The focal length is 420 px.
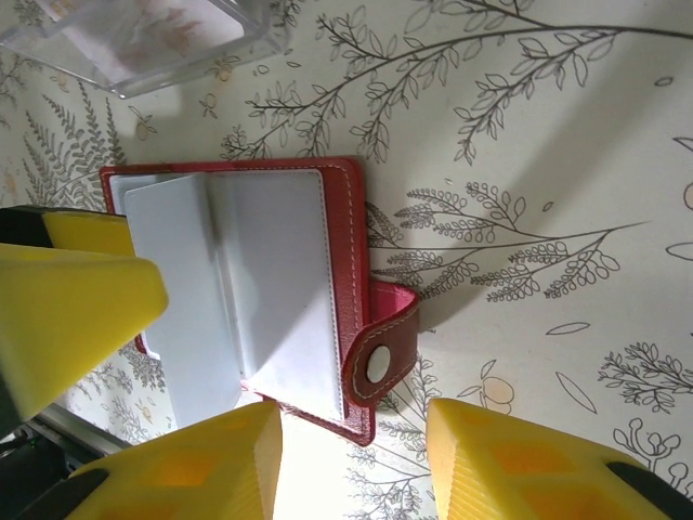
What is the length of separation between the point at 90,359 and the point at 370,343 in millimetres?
68

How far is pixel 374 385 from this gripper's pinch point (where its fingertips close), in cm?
2.3

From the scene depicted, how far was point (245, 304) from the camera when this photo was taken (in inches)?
6.94

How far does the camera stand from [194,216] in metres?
0.164

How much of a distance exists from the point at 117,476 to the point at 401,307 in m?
0.092

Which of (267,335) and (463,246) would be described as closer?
(463,246)

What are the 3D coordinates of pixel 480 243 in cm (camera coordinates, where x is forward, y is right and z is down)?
(11.9, 3.7, -0.5)

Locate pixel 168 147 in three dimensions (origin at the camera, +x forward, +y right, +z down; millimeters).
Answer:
(188, -81, -50)

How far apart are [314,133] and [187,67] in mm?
62

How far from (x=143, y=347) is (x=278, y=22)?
7.81 inches

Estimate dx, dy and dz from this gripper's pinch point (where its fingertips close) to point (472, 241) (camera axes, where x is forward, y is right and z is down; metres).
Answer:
(0.027, 0.034, -0.041)

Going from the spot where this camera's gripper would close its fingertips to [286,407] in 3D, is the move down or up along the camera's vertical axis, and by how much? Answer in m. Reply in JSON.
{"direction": "down", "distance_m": 0.027}

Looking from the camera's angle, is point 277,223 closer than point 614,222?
No

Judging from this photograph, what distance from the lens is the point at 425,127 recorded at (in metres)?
0.120

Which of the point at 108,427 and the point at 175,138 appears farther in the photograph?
the point at 108,427

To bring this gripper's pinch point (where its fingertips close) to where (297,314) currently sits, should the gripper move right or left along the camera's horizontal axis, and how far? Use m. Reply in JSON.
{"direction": "left", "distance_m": 0.021}

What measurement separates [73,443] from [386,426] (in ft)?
1.143

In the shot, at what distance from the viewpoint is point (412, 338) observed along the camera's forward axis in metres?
0.129

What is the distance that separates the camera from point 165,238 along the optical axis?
15.5cm

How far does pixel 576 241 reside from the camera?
0.105 m

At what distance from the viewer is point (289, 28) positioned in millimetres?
136

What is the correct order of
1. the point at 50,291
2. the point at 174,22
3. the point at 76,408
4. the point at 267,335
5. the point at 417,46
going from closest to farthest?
the point at 50,291 < the point at 417,46 < the point at 174,22 < the point at 267,335 < the point at 76,408

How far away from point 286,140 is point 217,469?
0.112 m

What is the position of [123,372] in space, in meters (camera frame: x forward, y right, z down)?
(0.278, -0.150, 0.075)

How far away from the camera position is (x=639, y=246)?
9.8 centimetres

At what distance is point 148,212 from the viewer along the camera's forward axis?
14.9cm

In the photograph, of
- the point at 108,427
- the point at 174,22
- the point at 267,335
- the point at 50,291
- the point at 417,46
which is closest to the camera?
the point at 50,291
